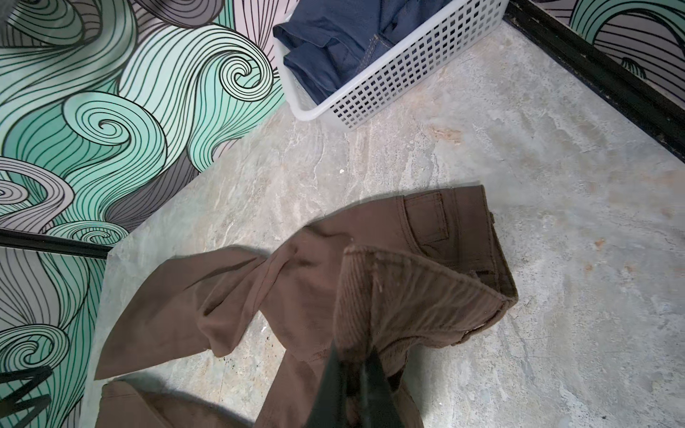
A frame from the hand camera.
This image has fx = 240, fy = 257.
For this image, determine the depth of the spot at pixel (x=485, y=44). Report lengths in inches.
14.1 inches.
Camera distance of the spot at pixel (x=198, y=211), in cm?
58.1 centimeters.
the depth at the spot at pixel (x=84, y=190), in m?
0.599 meters.
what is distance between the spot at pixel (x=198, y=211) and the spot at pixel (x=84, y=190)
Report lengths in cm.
30.2 centimeters.
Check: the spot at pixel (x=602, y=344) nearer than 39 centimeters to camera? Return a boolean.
True
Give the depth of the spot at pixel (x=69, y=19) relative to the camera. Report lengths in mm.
372 millimeters.
